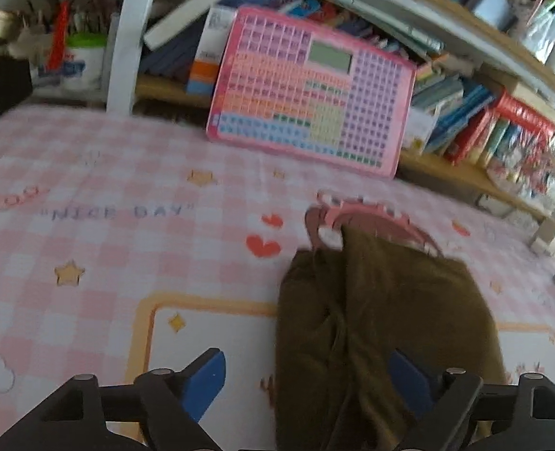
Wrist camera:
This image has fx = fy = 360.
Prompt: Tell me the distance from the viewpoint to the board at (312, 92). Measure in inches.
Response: About 20.2 in.

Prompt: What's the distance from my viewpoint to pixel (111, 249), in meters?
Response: 0.277 m from the camera.

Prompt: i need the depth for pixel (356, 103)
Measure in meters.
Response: 0.535 m, roughly.

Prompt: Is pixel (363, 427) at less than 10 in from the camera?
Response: Yep.

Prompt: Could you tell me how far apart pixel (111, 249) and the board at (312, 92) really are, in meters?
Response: It comes to 0.375 m.

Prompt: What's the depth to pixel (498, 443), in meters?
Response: Pixel (498, 443) sits about 0.051 m away.

